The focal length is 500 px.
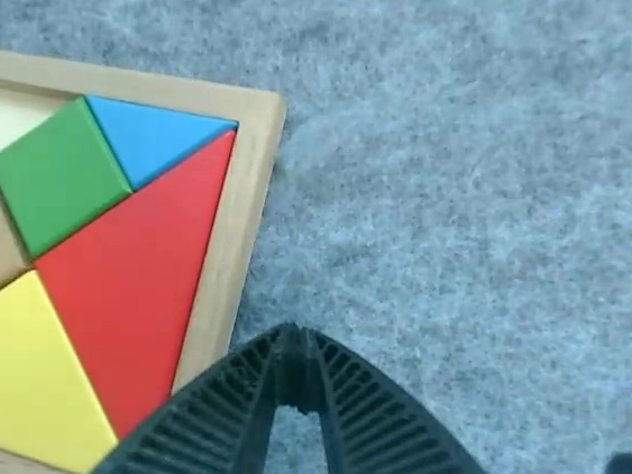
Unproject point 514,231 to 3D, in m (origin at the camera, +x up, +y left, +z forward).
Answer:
(0.001, -0.052, 0.131)

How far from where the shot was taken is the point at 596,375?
122mm

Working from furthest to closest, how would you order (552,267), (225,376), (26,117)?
1. (26,117)
2. (552,267)
3. (225,376)

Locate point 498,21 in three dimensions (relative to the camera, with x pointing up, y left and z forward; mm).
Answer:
(59, -51, 140)

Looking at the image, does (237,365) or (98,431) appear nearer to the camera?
(237,365)

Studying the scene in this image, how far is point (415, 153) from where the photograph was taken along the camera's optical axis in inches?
5.45

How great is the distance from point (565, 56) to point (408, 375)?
9.5 cm

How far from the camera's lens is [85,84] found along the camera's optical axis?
0.151 metres

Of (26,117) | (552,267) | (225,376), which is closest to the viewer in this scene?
(225,376)

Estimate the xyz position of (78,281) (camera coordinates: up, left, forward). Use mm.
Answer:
(-12, 64, 140)

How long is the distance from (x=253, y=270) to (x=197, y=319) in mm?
20

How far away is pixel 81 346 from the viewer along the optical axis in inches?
5.39

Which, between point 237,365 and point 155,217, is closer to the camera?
point 237,365

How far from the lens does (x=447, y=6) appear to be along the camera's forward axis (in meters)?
0.143

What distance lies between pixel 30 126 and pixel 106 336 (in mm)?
72

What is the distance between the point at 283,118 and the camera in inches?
5.71

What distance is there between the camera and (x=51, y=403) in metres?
0.136

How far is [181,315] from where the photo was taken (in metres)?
0.134

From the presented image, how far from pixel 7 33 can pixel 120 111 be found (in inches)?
2.40

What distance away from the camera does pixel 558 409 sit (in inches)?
4.83

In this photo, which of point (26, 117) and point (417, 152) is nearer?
point (417, 152)

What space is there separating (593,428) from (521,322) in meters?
0.029
